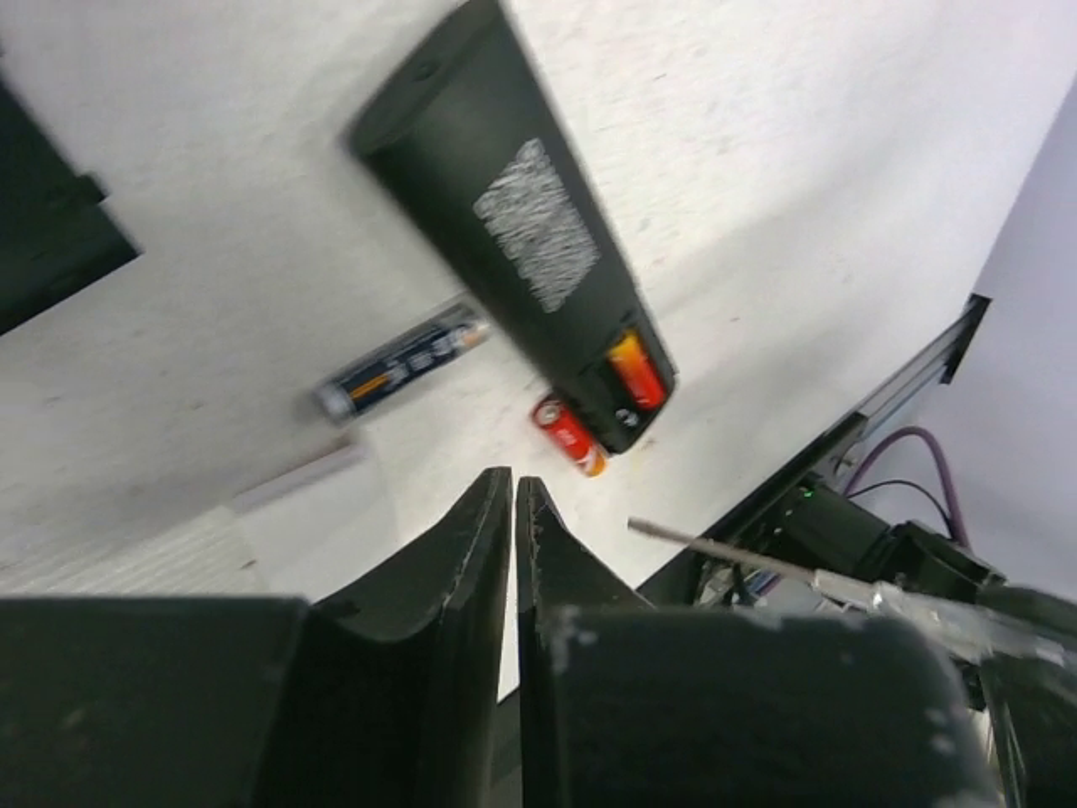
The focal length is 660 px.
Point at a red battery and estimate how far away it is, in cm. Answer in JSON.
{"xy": [551, 416], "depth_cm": 20.2}
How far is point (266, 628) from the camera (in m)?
0.033
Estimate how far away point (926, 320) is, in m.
0.481
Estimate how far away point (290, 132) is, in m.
0.114
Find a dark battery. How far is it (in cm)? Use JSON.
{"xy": [455, 329], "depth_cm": 15.7}
